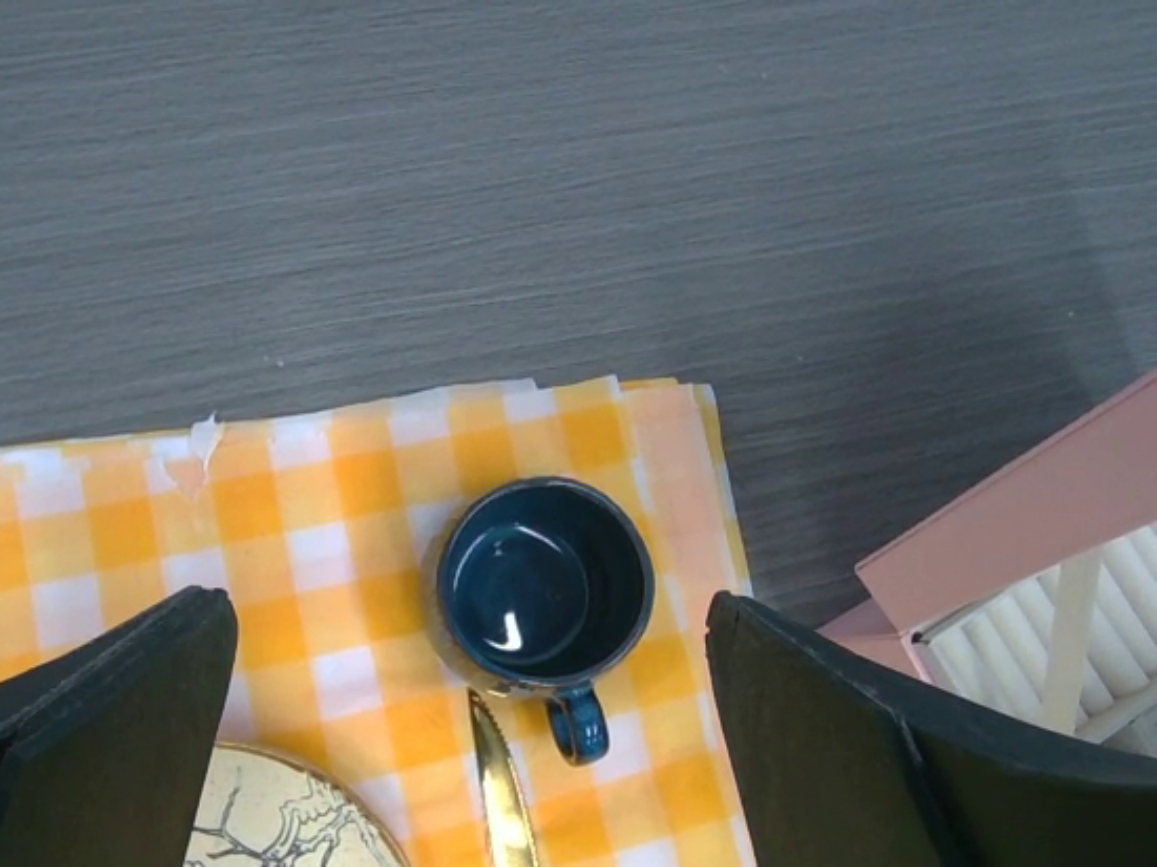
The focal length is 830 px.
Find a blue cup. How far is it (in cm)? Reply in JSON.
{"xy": [542, 572], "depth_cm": 34.4}
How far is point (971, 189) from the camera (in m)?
0.423
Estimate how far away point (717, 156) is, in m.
0.406
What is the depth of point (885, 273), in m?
0.406
